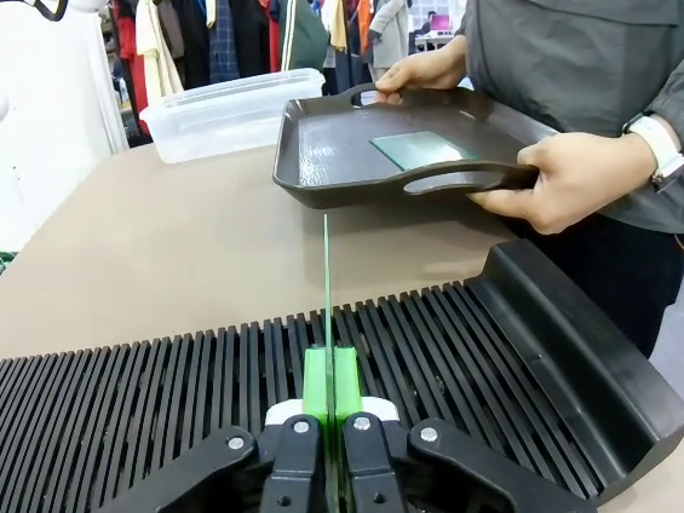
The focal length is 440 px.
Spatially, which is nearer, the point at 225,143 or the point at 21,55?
the point at 225,143

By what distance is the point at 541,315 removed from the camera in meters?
0.237

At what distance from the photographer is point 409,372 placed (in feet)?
0.788

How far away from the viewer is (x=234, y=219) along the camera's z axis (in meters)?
0.488

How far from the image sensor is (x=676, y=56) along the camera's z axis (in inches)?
11.18

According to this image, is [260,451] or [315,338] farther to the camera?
[315,338]

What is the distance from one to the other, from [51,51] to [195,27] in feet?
2.195

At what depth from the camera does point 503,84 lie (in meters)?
0.475

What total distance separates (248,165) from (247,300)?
36.5 cm

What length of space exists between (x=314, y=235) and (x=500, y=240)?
180 mm

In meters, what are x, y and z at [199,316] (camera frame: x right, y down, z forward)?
(-0.114, 0.048, 0.334)

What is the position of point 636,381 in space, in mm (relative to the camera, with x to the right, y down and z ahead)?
(145, 61, 175)

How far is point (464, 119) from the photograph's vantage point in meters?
0.564

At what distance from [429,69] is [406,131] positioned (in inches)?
6.13

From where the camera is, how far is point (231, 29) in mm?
1652

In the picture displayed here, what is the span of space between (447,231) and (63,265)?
0.429m

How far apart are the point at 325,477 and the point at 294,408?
0.032m

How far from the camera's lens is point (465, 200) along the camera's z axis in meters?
0.462

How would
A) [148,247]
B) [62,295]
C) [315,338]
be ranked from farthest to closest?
[148,247], [62,295], [315,338]

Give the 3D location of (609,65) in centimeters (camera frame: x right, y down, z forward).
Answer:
(26.0, -18.2, 33.8)

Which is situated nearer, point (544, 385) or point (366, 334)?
point (544, 385)

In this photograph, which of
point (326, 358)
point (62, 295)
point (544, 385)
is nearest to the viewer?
point (326, 358)

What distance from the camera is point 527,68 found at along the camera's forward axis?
422mm
